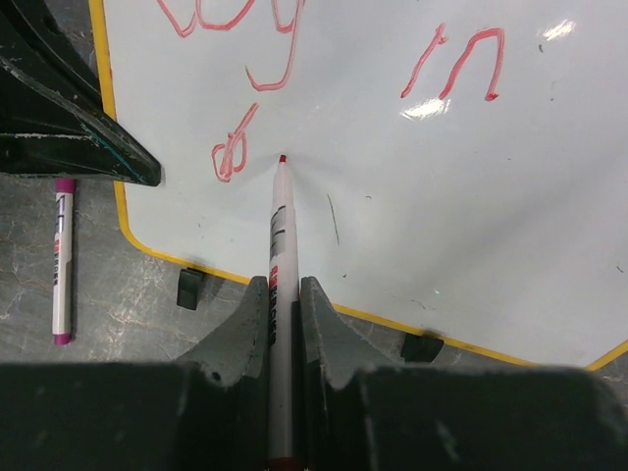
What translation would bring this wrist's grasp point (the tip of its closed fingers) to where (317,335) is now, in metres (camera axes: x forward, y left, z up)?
(-0.056, -0.010, -0.004)

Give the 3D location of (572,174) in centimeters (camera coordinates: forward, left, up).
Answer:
(18.0, -10.7, 2.5)

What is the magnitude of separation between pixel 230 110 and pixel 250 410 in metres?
0.146

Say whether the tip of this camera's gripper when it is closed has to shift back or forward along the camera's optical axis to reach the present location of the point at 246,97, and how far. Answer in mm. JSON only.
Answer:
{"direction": "forward", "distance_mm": 30}

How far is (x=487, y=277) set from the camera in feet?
0.750

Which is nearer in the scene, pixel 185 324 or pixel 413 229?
pixel 413 229

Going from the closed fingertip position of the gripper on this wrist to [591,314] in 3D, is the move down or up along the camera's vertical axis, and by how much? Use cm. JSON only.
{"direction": "down", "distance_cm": 2.5}

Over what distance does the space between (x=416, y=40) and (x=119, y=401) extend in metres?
0.156

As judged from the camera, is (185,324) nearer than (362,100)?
No

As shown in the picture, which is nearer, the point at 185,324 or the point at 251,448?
the point at 251,448

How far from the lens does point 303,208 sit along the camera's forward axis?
0.712ft

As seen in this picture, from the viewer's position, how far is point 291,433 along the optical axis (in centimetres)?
8.6

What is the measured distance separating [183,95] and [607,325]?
251 mm

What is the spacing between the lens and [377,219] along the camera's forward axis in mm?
214

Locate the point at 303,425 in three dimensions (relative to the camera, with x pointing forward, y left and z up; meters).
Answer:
(0.088, 0.002, -0.040)

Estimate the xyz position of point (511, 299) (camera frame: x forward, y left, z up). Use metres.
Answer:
(0.237, -0.108, -0.035)

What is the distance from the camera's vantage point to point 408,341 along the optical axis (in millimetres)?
282

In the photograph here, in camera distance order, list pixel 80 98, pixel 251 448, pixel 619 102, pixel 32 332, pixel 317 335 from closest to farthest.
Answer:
pixel 251 448, pixel 317 335, pixel 619 102, pixel 80 98, pixel 32 332

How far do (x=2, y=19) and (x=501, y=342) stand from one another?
0.305 m

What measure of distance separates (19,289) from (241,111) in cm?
21.0

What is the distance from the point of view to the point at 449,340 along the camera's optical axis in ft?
0.891

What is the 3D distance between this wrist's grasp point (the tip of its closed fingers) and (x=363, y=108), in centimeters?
8.0

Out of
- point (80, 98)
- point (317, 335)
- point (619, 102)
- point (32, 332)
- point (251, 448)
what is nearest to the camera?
point (251, 448)

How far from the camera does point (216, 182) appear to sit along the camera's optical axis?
0.705 feet

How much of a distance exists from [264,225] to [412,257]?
0.266 ft

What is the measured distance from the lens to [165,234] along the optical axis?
24.7cm

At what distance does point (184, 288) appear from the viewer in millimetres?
255
